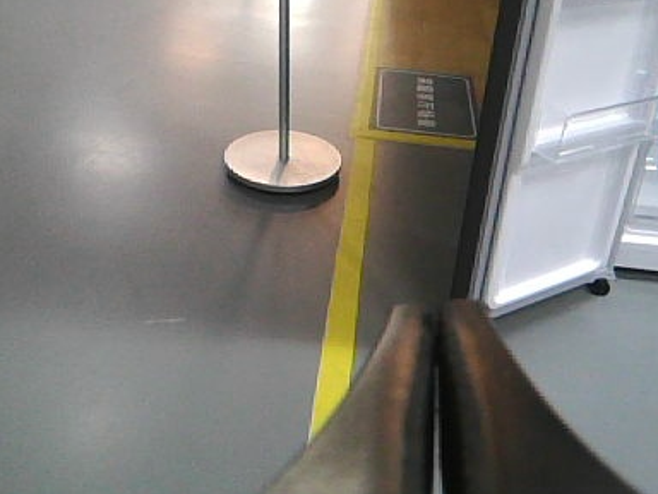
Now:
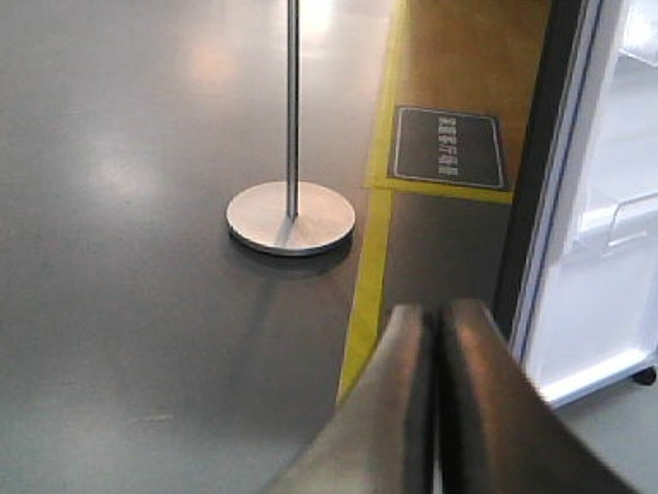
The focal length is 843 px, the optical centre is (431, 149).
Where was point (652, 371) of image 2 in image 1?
[605, 283]
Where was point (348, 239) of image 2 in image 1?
[335, 179]
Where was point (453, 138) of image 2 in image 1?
[430, 95]
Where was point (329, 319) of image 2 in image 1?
[319, 244]
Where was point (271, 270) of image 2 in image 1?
[266, 204]
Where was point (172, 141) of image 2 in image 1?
[169, 97]
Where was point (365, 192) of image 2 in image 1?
[350, 141]
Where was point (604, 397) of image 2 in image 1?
[562, 305]
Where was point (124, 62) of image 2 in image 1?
[120, 29]
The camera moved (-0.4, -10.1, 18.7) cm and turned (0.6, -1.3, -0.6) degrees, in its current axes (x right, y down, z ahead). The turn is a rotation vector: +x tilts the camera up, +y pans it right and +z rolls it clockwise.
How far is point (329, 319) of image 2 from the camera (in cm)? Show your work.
In image 1: (319, 244)
Lens distortion: small
Corrected for the turn = (319, 244) rotated by (-0.6, 1.3, 0.6) degrees = (337, 252)
Shift in y = 252 − 319 = -67 px
Pixels from centre = 252 − 149 = 103 px
Depth = (focal length × move down − pixels from centre × move ahead) / shift = (843 × (-10.1) − 103 × 18.7) / (-67) = (-8514.3 − 1926.1) / (-67) = -10440.4 / (-67) = 155.8 cm
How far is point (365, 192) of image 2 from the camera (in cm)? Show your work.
In image 1: (350, 141)
Lens distortion: small
Corrected for the turn = (350, 141) rotated by (-0.6, 1.3, 0.6) degrees = (369, 149)
Shift in y = 149 − 192 = -43 px
Pixels from centre = 149 − 149 = 0 px
Depth = (focal length × move down − pixels from centre × move ahead) / shift = (843 × (-10.1) − 0 × 18.7) / (-43) = (-8514.3 − 0) / (-43) = -8514.3 / (-43) = 198.0 cm
